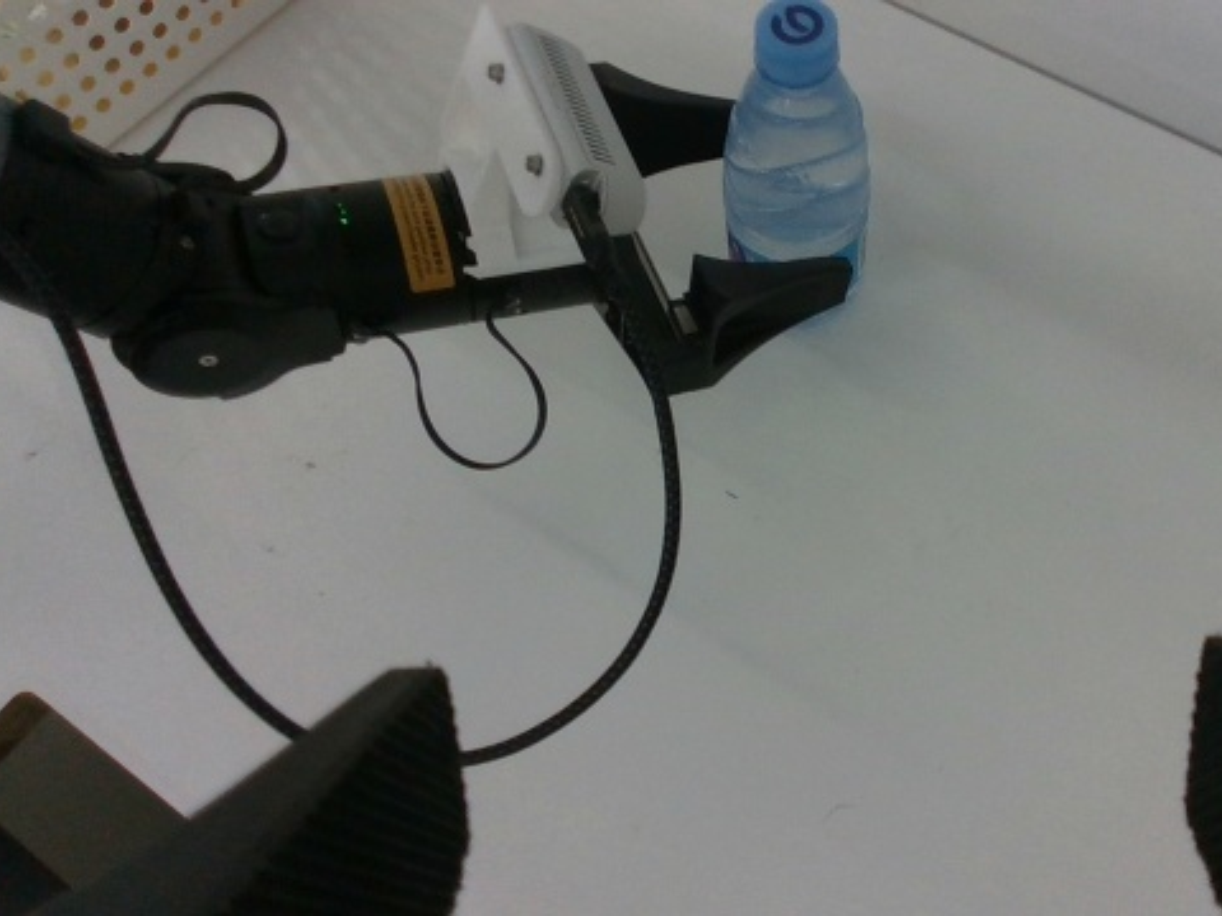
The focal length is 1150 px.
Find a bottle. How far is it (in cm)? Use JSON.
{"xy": [798, 153], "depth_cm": 47.1}
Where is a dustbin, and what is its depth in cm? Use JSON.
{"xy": [146, 52], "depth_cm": 61.2}
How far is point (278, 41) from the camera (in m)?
0.647
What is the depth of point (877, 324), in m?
0.567
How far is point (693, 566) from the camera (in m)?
0.509
